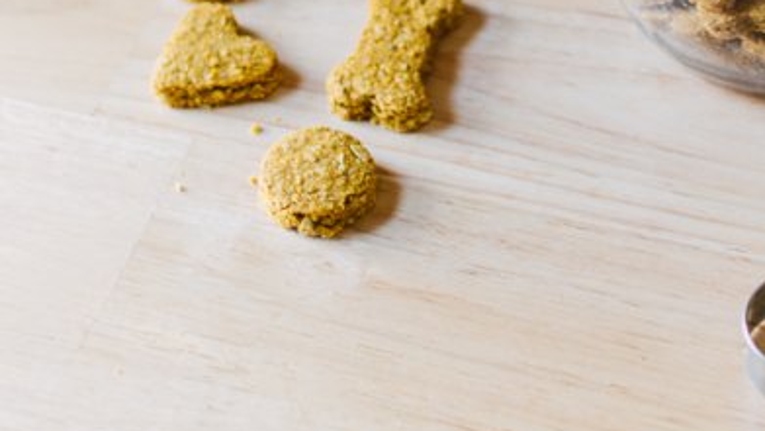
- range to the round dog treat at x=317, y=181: 63 centimeters.
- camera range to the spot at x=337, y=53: 67 centimeters.
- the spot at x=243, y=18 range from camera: 68 centimeters.
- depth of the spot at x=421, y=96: 65 centimeters.
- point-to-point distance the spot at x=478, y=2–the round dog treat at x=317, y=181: 8 centimeters.
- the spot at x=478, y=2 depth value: 68 centimeters.
